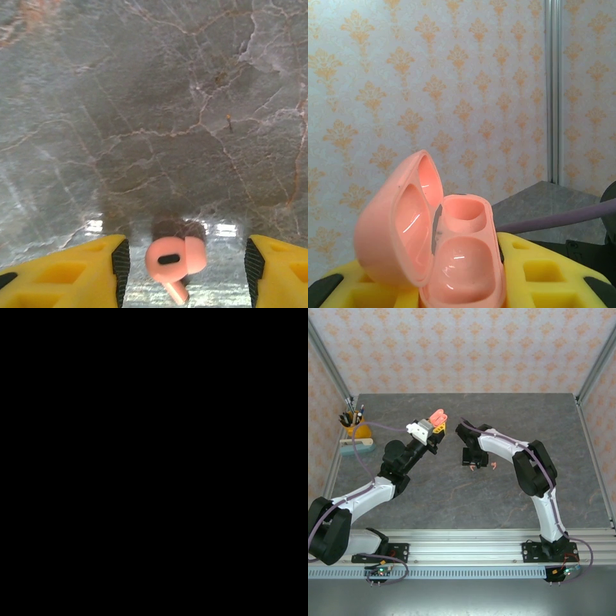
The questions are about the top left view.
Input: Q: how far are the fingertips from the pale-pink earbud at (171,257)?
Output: 1.0 cm away.
